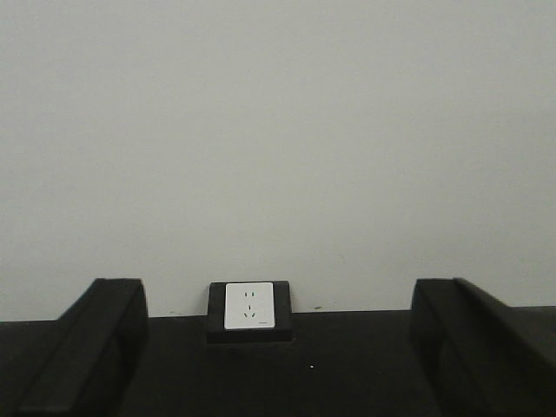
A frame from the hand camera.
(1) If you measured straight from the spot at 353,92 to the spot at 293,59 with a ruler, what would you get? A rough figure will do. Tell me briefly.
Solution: The 3D distance between the spot at 353,92 and the spot at 293,59 comes to 11 centimetres.
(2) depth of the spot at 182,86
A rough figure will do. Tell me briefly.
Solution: From where the picture was taken, the spot at 182,86 is about 69 centimetres away.
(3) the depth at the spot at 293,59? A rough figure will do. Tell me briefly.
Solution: The range from the camera to the spot at 293,59 is 69 centimetres.
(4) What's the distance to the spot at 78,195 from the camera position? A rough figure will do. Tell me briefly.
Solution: From the lens, the spot at 78,195 is about 73 centimetres away.
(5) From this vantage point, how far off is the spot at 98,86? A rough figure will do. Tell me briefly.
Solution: Measured from the camera, the spot at 98,86 is 69 centimetres away.
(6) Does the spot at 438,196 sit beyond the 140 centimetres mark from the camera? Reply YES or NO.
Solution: NO
